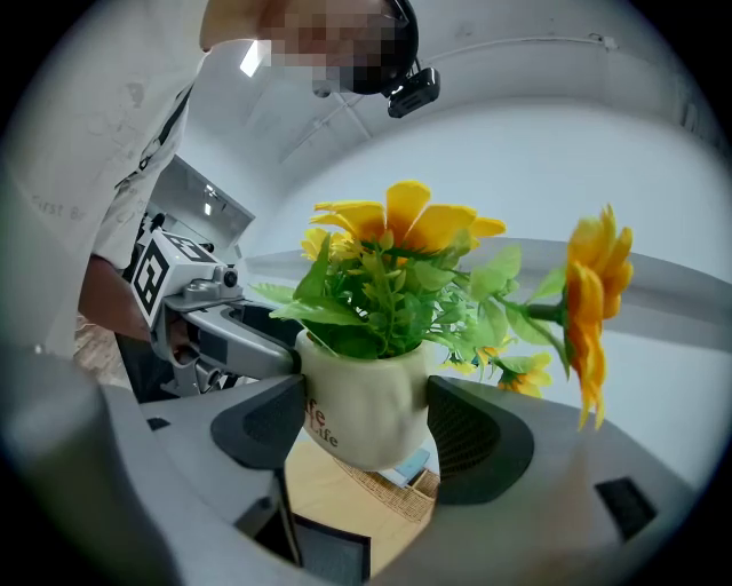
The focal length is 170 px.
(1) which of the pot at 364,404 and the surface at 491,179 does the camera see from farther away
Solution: surface at 491,179
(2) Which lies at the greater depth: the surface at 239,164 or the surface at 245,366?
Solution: surface at 239,164
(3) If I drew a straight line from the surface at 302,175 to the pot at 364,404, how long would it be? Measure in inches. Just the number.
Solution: 126.6
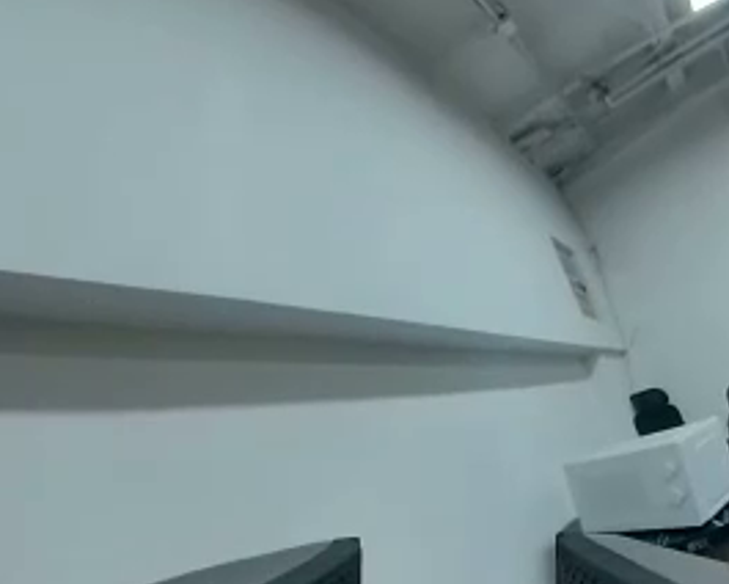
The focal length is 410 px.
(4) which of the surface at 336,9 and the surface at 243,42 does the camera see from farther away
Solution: surface at 336,9
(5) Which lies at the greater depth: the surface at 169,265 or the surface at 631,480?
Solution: surface at 631,480
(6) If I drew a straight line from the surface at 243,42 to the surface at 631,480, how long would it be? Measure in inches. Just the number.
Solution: 66.5
